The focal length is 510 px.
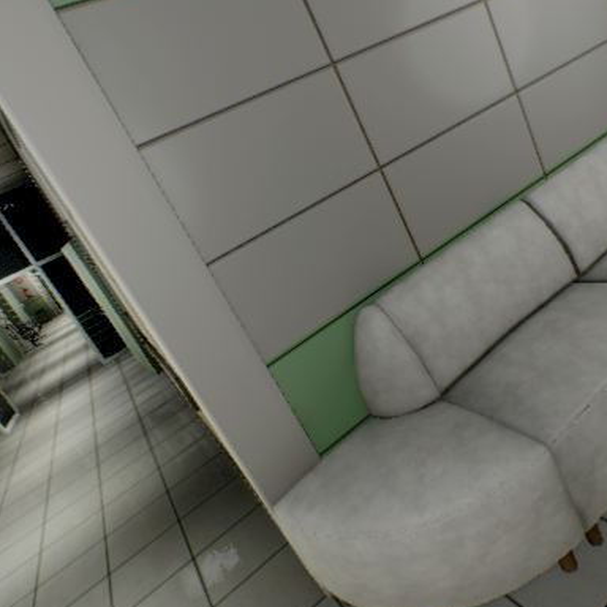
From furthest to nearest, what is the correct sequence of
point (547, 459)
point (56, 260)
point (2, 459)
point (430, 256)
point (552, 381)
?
point (56, 260) → point (2, 459) → point (430, 256) → point (552, 381) → point (547, 459)

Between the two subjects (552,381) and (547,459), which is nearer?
(547,459)

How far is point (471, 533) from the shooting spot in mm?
1677

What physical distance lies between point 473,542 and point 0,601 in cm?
373

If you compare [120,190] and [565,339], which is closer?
[120,190]

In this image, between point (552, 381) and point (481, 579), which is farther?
point (552, 381)

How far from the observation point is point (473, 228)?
8.48 feet

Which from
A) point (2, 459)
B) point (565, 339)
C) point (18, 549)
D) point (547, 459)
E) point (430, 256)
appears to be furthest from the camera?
point (2, 459)

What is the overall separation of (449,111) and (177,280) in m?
1.57

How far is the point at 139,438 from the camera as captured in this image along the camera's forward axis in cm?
545

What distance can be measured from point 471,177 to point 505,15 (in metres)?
0.91

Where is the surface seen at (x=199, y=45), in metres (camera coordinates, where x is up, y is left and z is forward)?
(1.01, 0.39, 2.00)

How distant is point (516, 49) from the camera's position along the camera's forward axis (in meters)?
2.60

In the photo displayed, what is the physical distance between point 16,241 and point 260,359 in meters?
8.16

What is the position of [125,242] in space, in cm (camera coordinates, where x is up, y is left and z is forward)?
(23, 63, 194)

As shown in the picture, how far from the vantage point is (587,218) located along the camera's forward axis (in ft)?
8.40

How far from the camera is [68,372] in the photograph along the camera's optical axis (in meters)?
10.6

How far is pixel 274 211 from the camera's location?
2.17 meters

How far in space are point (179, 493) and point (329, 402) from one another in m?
2.19

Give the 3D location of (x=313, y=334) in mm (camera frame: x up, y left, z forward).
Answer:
(-135, -61, 2284)

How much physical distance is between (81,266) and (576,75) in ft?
20.6

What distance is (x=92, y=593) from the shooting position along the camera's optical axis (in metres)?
3.43

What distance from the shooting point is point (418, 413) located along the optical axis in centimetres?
220
